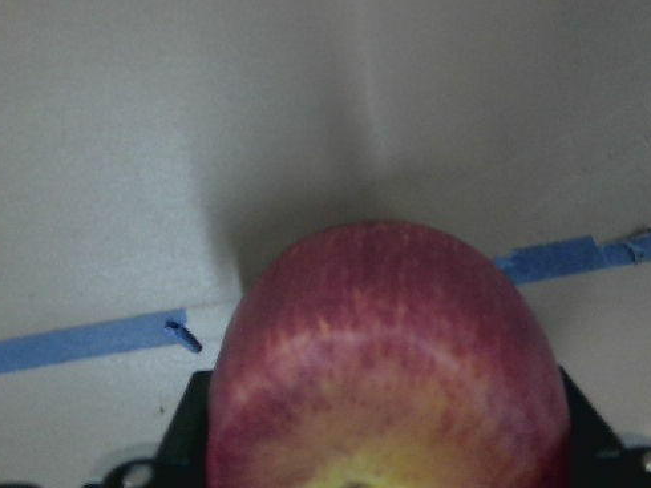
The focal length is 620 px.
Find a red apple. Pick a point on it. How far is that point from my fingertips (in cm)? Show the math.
Where the fingertips would meet: at (373, 391), depth ~ 16.0 cm
Red apple: at (385, 362), depth ~ 11.2 cm
Forward = object depth - fingertip depth = 11.2 - 16.0 = -4.8 cm
Right of the fingertips ~ -0.1 cm
Down from the fingertips ~ -2.3 cm
Total distance = sqrt(forward**2 + right**2 + down**2) = sqrt((-4.8)**2 + (-0.1)**2 + (-2.3)**2) = 5.3 cm
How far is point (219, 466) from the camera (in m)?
0.113
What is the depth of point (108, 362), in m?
0.174
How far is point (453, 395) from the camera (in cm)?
11.1
